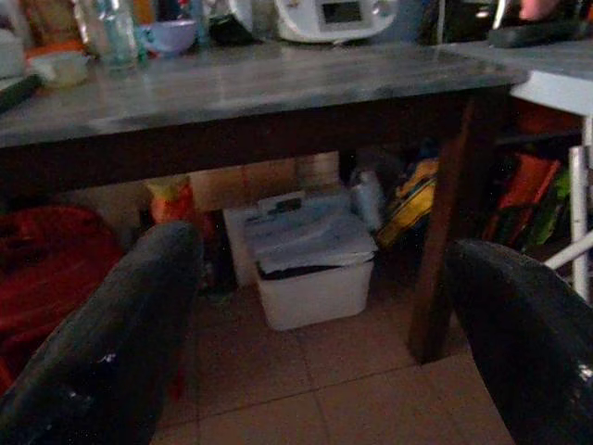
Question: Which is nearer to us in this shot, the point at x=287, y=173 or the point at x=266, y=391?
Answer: The point at x=266, y=391

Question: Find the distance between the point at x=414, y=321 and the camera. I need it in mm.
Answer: About 934 millimeters

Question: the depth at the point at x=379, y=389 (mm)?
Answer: About 908 millimeters

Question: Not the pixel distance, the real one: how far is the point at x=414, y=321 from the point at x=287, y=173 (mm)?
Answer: About 530 millimeters

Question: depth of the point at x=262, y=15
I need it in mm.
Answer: About 983 millimeters

